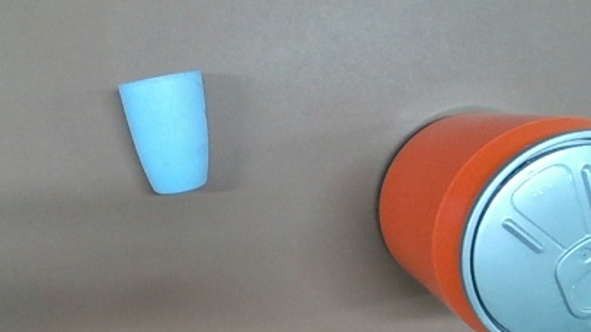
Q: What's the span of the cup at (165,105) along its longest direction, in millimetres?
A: Best guess, 107 millimetres.
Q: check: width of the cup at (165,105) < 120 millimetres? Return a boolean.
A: true
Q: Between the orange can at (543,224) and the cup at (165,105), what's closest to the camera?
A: The orange can is nearer.
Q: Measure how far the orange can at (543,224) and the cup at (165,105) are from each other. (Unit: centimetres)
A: I'd say 31.3 centimetres.
